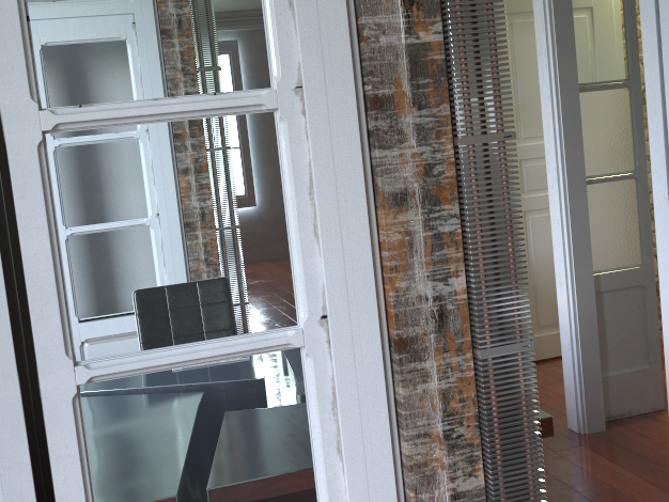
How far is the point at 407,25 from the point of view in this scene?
169cm

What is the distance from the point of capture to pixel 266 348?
1.71 metres

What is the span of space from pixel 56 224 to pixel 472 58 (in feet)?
2.65

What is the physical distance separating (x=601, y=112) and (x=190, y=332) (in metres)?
3.19

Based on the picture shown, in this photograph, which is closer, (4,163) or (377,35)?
(4,163)

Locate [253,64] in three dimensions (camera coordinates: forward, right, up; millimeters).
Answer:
(1663, -142, 329)

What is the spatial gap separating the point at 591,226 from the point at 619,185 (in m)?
0.24

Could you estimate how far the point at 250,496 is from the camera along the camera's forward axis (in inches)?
68.5

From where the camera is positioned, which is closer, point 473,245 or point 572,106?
point 473,245

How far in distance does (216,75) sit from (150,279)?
373mm

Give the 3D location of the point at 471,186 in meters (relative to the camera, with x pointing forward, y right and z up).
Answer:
(1.75, 0.25, 0.12)

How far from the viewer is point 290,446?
1.75 meters

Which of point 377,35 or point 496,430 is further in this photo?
point 496,430

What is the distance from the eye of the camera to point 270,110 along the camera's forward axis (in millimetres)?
1680

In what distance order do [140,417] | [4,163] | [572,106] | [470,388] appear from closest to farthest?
[4,163]
[140,417]
[470,388]
[572,106]

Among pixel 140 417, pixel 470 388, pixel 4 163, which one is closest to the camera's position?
pixel 4 163

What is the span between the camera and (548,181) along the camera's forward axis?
171 inches

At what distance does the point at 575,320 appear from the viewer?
4337mm

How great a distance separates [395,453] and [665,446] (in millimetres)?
2737

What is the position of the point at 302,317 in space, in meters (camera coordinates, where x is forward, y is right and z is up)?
(1.72, -0.06, -0.12)

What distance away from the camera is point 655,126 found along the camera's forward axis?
3.50 metres

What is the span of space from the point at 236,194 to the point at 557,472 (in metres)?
2.76

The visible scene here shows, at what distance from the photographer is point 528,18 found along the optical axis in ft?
18.0
